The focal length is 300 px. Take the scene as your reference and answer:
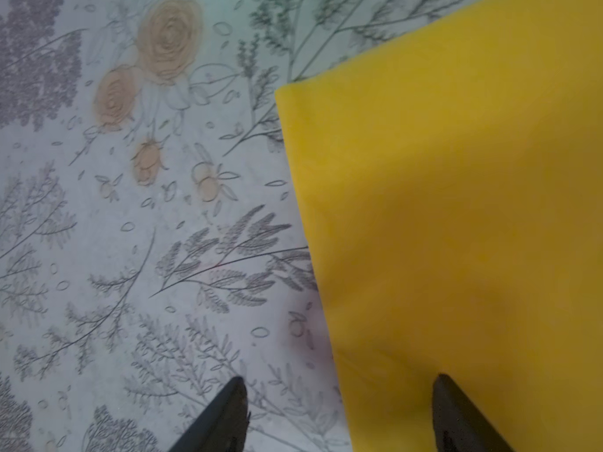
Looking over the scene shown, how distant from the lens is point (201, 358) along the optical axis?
13.5 centimetres

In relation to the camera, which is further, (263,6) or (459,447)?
(263,6)

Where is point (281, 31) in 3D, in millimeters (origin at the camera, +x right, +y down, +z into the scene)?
(-7, -73, 121)

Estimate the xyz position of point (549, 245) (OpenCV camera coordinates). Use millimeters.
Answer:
(72, 5, 76)

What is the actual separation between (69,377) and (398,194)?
0.19m

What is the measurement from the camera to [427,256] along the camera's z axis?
0.299 feet

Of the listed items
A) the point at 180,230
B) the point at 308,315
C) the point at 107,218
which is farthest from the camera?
the point at 107,218

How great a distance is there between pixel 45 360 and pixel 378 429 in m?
0.18

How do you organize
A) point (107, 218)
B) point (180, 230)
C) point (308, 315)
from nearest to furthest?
point (308, 315)
point (180, 230)
point (107, 218)

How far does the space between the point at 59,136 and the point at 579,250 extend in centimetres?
24.0

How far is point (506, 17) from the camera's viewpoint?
0.08 meters

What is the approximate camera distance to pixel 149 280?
14.9 centimetres

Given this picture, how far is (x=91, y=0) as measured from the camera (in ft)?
0.56

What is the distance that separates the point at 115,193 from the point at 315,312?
117 millimetres

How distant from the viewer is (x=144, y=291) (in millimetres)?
150

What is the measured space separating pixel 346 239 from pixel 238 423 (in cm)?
6.2

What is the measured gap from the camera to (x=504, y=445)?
6.0cm

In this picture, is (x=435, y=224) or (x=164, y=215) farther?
(x=164, y=215)

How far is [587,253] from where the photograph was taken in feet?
0.24

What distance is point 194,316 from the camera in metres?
0.14

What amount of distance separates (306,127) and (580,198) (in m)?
0.09

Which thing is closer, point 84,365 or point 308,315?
point 308,315

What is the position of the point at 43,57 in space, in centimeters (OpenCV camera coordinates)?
(-14.5, -9.0, 18.8)
